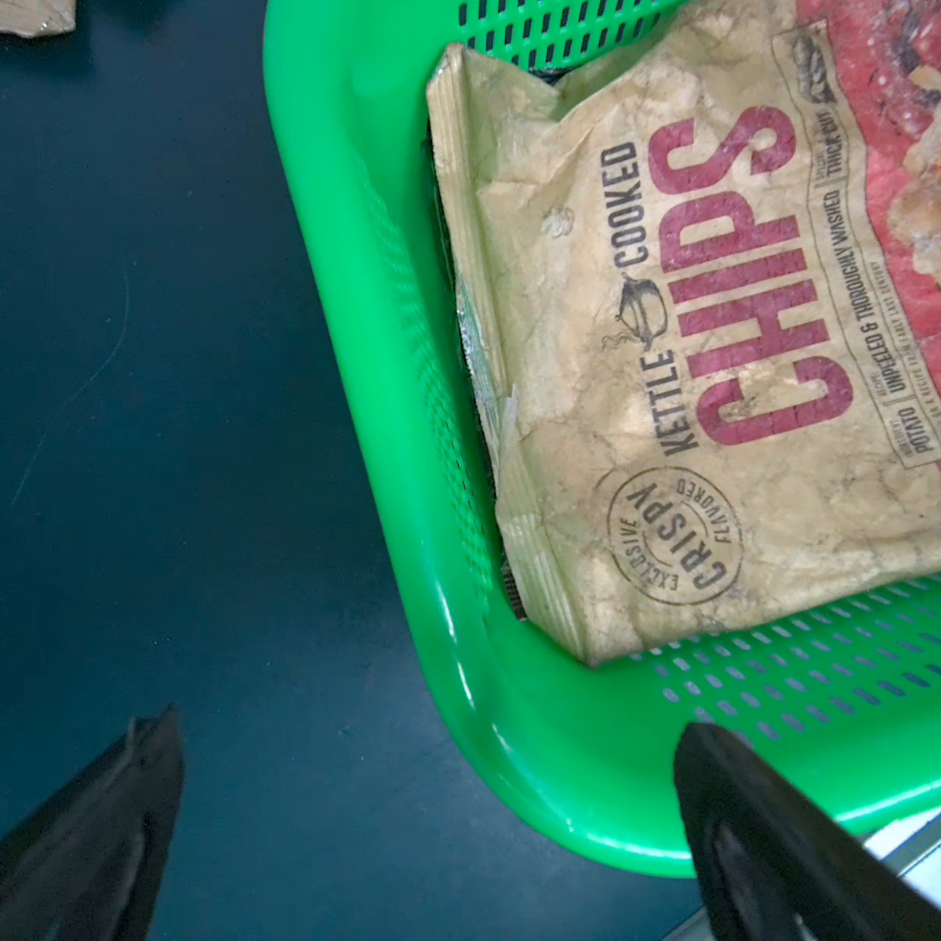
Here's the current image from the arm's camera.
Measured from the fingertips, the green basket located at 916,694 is 135 millimeters away.
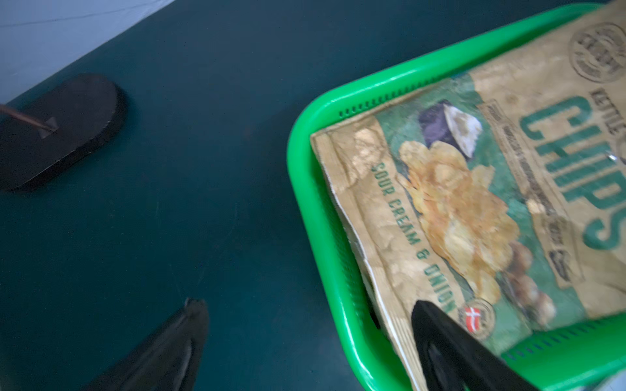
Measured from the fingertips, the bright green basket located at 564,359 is 203 millimeters away.
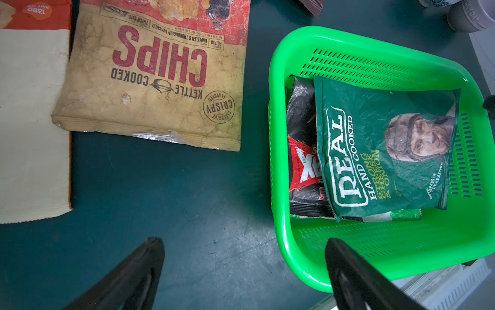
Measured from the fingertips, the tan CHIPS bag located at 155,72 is 222 millimeters away.
